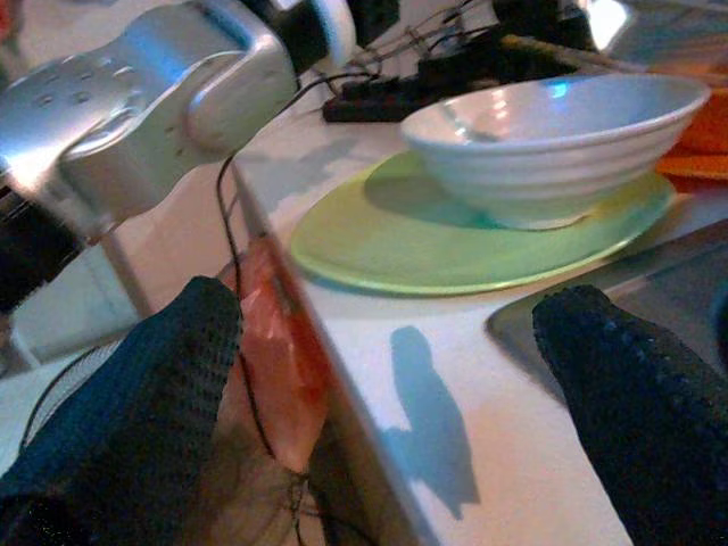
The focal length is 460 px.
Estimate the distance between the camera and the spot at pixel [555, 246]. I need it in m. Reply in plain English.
That's 0.238 m.
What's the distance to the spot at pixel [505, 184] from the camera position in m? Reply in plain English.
The camera is 0.216 m from the spot at pixel [505, 184].
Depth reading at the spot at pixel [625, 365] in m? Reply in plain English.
It's roughly 0.070 m from the lens.
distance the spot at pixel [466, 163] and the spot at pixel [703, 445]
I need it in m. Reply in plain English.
It comes to 0.176 m.
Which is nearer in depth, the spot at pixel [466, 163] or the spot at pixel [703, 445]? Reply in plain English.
Closer: the spot at pixel [703, 445]
